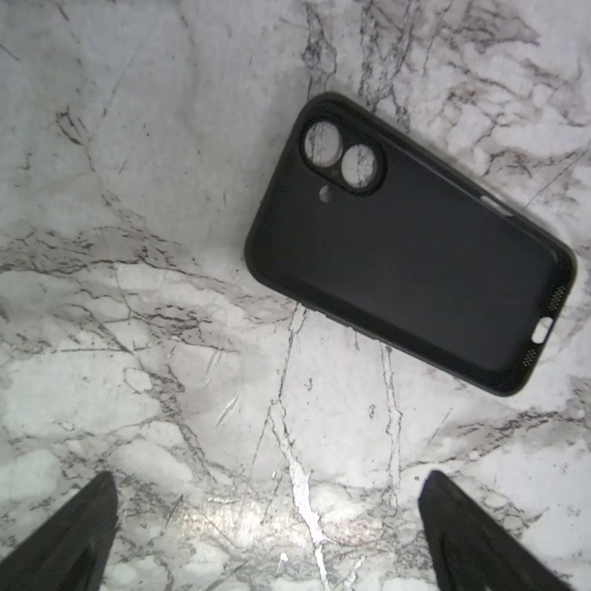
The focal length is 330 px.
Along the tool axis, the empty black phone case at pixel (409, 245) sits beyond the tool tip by 8.2 cm.
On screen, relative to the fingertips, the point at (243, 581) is lower.
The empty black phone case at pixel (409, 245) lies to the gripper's right.
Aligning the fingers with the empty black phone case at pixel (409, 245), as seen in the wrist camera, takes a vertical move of 4.3 cm up.
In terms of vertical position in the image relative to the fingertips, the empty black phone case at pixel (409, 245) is further up.
